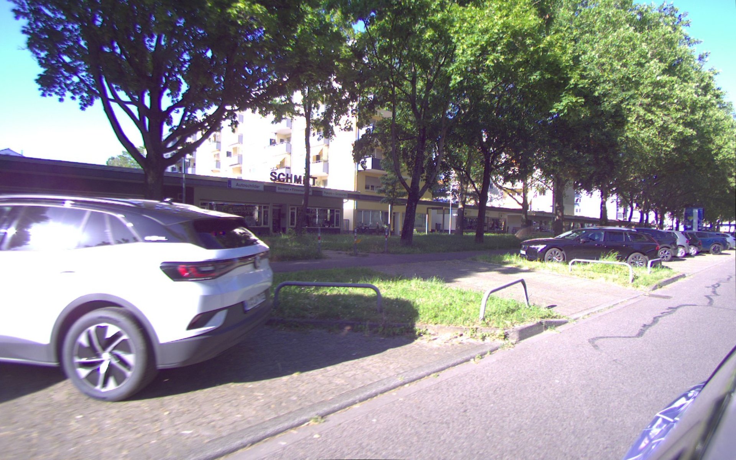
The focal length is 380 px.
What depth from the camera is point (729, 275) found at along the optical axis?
12878mm

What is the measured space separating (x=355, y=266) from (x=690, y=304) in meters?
7.14

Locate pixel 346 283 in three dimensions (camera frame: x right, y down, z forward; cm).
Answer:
(-35, 116, 793)

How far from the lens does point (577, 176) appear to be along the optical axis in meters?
17.5

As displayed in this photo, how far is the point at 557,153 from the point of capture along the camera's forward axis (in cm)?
1800

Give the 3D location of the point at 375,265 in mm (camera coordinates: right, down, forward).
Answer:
(360, 1066, 10710)

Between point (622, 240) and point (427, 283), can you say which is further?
point (622, 240)

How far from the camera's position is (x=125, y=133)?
10.7 m

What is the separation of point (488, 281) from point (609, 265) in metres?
5.41

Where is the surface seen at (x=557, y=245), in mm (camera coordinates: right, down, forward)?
(7189, 710, 14071)

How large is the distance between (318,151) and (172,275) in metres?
36.1

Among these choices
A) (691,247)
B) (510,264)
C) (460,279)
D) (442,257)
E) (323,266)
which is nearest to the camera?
(460,279)

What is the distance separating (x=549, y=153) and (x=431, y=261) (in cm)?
959

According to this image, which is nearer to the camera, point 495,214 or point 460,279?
point 460,279

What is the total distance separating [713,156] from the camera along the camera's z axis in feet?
109

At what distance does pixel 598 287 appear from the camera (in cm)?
920

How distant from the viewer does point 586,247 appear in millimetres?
13524

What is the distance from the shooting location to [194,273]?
10.1 feet

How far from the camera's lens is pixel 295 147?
4349cm

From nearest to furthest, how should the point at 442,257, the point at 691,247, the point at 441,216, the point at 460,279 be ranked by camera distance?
the point at 460,279 < the point at 442,257 < the point at 691,247 < the point at 441,216

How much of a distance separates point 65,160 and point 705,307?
23932 mm

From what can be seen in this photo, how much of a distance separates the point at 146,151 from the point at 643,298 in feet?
43.7

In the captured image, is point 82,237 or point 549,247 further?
point 549,247
